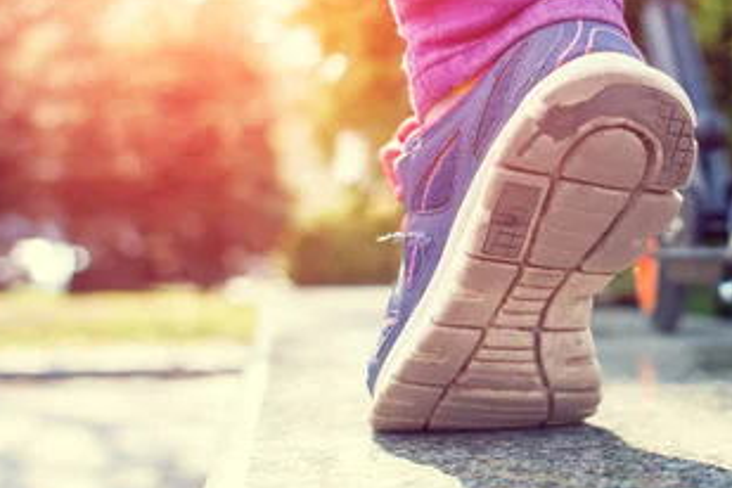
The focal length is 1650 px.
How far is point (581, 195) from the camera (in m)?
0.641
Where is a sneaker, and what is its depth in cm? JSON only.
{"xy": [524, 230], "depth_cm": 64.7}
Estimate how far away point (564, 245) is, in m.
0.654
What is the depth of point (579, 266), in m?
0.670
